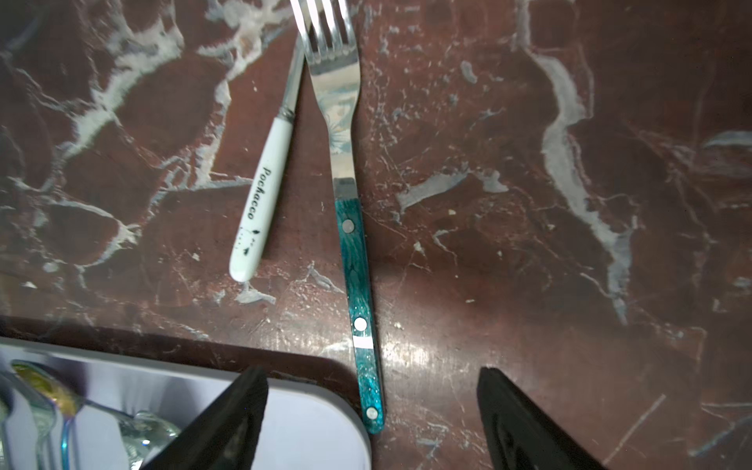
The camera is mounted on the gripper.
(1) In this camera frame, is the ornate fork near 333,61 above or below where the gripper is pointing, i.e. should it move up or down?
Solution: Nudge it up.
(2) What is the projected distance from the fingertips to the ornate fork near 333,61 along the approach direction? In centimeters, please.
Solution: Something like 8.0 cm.
(3) In order to align with the ornate fork near 333,61, should the arm translate left or right?
Solution: I'm going with left.
